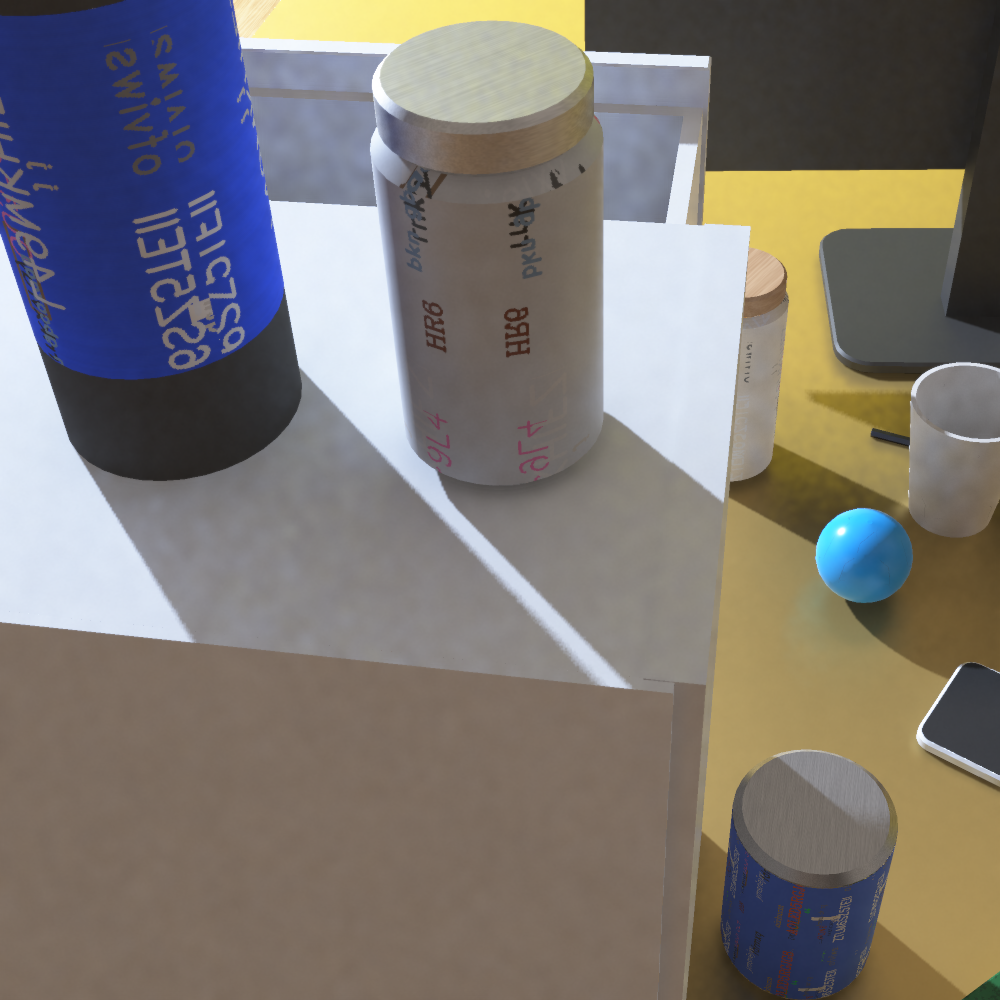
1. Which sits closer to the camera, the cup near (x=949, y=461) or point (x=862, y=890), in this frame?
point (x=862, y=890)
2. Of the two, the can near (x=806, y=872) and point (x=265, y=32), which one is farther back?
point (x=265, y=32)
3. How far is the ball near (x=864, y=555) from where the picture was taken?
~34.5 inches
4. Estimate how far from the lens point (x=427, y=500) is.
~17.5 inches
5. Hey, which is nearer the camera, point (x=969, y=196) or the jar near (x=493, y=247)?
the jar near (x=493, y=247)
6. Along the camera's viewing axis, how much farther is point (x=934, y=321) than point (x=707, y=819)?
~11.1 inches
